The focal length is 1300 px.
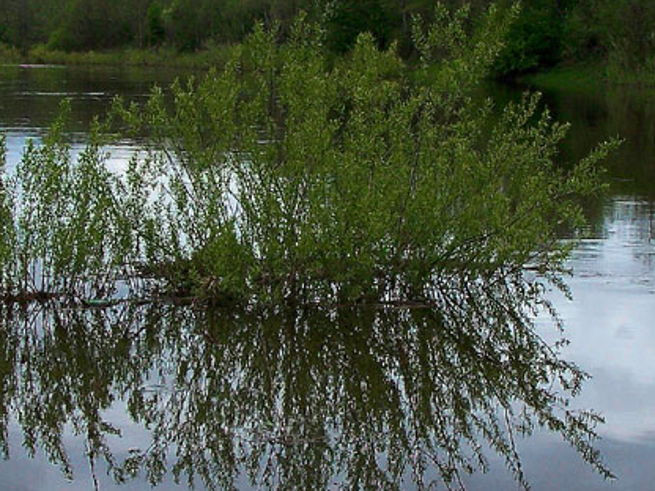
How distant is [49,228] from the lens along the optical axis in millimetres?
13401

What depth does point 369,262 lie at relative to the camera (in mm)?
12460

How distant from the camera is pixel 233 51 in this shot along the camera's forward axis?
1384cm

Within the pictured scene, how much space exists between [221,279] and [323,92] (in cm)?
213

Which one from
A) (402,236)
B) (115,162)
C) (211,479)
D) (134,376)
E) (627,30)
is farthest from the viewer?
(627,30)

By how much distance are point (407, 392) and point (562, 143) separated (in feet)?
80.4

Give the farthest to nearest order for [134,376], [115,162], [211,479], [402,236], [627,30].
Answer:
[627,30], [115,162], [402,236], [134,376], [211,479]

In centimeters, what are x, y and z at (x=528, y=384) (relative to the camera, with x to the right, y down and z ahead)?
(164, 114, 1053)

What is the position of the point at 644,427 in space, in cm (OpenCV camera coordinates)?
(232, 133, 938)

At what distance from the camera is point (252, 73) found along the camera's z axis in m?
14.7

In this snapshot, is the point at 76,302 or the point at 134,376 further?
the point at 76,302

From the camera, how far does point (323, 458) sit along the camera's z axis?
28.9 ft

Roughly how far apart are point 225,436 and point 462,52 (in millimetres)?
5666

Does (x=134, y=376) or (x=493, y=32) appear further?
(x=493, y=32)

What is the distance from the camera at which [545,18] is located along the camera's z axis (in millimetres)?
72531

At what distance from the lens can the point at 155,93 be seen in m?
12.9

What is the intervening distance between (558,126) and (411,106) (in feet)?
6.52

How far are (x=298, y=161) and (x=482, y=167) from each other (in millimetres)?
1952

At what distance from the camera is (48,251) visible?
13.5 meters

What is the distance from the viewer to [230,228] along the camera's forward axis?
1265cm

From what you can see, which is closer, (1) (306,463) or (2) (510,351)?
(1) (306,463)

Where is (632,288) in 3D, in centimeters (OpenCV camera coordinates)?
(341, 49, 1438)

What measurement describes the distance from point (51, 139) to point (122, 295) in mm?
1821
